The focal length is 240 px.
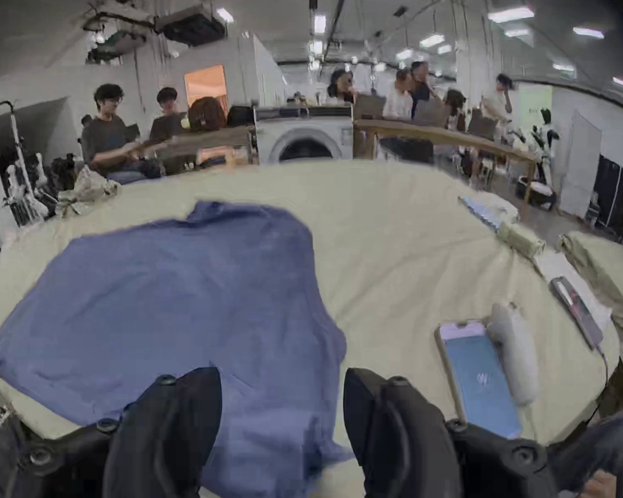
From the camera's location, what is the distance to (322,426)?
16.0cm

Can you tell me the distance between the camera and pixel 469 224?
494mm

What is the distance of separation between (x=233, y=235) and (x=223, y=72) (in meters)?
6.455

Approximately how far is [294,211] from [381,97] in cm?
164.8

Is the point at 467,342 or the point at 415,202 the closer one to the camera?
the point at 467,342

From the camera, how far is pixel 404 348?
231mm

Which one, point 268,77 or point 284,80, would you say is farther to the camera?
point 284,80

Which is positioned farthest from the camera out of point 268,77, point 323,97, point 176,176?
point 268,77

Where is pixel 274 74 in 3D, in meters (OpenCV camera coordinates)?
(-0.934, -5.380, 5.922)

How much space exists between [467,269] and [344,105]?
1260 mm

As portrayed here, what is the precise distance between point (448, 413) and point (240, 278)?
0.992ft

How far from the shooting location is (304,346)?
0.751ft

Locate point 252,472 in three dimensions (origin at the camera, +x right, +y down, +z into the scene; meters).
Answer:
(-0.039, 0.169, 0.119)

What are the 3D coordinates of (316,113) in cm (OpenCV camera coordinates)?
(4.9, -79.7, 125.3)

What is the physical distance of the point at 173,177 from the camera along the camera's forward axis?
1.008 m

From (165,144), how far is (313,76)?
23.035ft

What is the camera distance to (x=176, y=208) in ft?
1.945

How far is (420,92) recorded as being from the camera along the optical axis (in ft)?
6.112

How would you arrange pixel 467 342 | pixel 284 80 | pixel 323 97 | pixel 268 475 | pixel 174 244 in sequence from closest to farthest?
1. pixel 268 475
2. pixel 467 342
3. pixel 174 244
4. pixel 323 97
5. pixel 284 80

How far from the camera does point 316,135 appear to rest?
1.327 meters

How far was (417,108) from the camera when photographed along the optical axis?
58.74 inches

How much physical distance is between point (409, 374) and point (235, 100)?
655.9cm

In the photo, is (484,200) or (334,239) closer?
(334,239)
